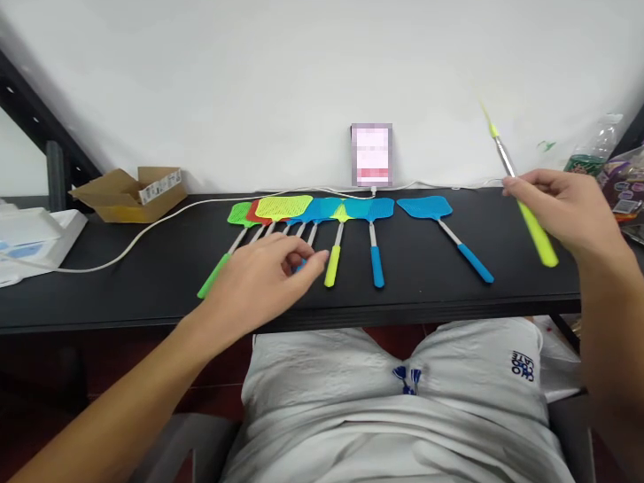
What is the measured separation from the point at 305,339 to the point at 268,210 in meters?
0.31

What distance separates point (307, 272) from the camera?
28.6cm

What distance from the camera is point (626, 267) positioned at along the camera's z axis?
194mm

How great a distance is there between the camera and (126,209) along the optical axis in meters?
0.60

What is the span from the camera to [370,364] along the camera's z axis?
45.8cm

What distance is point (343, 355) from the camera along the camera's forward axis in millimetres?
478

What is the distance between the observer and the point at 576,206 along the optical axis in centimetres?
19.9

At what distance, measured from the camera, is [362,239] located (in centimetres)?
46.3

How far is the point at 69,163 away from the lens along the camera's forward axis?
649 mm

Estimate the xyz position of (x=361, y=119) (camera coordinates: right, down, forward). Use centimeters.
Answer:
(8.8, -37.2, 60.6)

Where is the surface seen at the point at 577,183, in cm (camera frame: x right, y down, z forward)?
(23.3, -6.9, 20.7)

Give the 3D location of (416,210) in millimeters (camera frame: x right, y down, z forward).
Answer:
(187, -82, 529)

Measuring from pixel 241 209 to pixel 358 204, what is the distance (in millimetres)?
227

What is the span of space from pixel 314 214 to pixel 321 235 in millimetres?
79

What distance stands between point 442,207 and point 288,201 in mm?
314

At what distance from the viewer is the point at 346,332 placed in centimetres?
53.6
